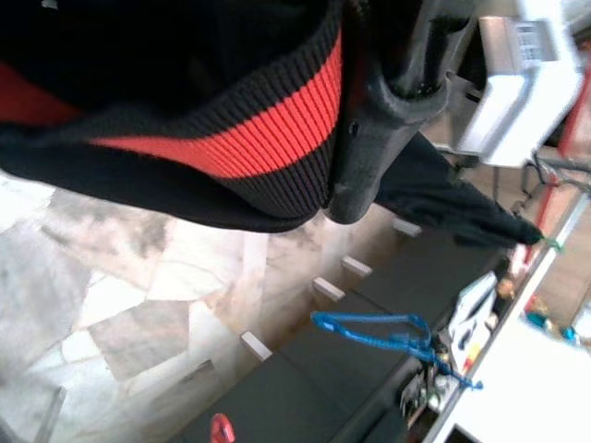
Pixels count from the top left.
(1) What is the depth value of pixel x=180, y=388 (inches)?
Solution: 48
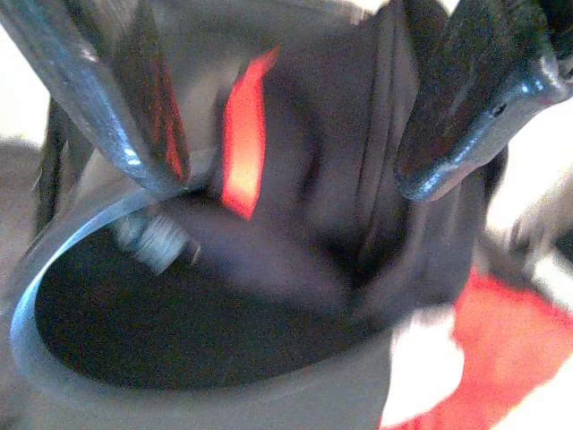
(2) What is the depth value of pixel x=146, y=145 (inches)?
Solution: 3
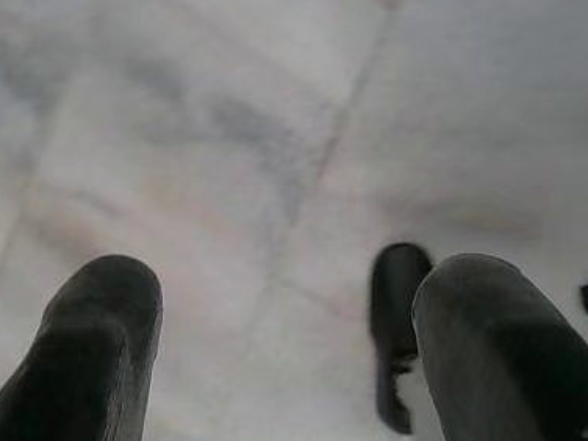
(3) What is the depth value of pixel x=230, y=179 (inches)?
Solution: 25
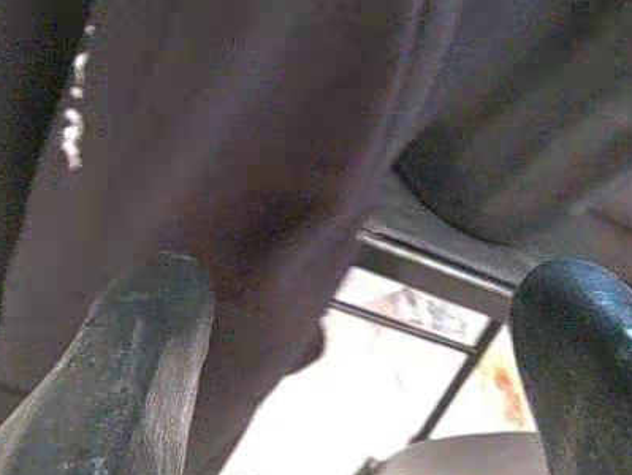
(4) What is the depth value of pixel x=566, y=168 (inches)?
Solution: 22
